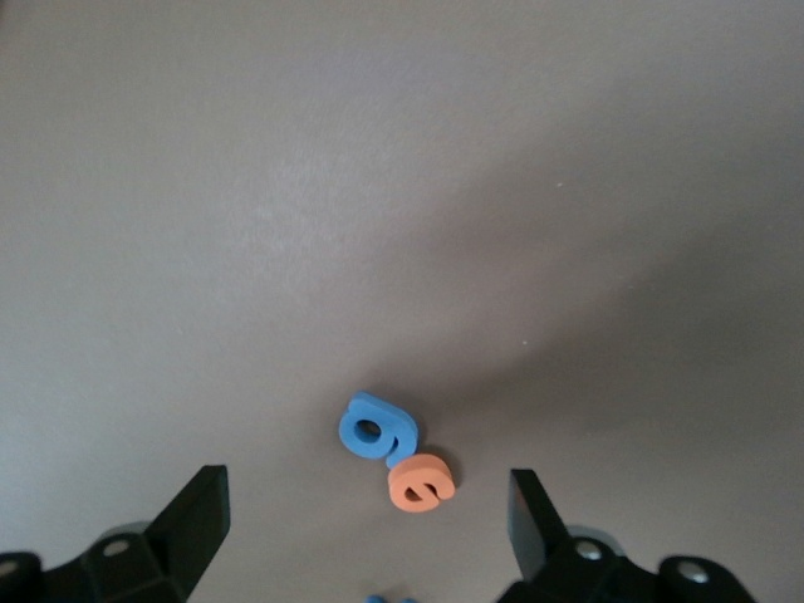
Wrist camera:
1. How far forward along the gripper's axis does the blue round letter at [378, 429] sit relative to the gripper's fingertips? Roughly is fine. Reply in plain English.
The forward distance from the fingertips along the tool axis to the blue round letter at [378, 429] is 4 cm.
